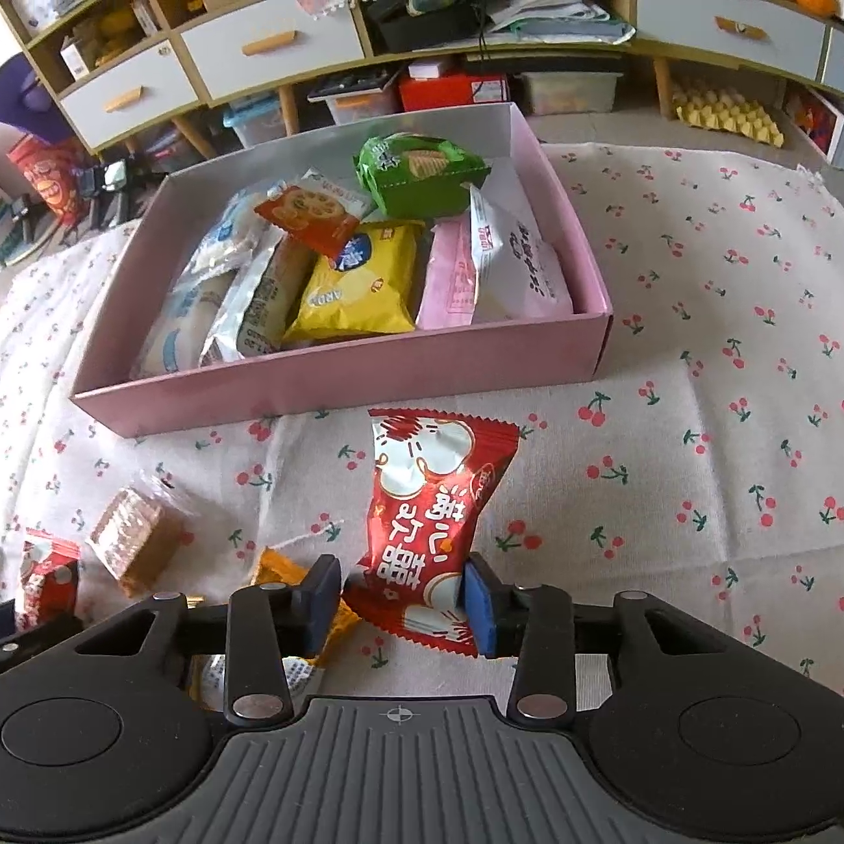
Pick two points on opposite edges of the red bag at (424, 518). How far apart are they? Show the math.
True span ≈ 6.6 cm
Edges: (401, 636), (446, 413)
Span in the image = sqrt((446 - 401)^2 + (636 - 413)^2) = 227 px
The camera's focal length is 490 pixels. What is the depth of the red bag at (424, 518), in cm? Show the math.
Depth = focal length * true span / span in the image = 490 * 6.6 / 227 = 14.2 cm
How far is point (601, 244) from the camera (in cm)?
23.9
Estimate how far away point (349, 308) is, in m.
0.209
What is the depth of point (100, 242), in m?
0.359
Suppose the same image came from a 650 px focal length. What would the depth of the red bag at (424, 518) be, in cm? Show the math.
Depth = focal length * true span / span in the image = 650 * 6.6 / 227 = 18.9 cm
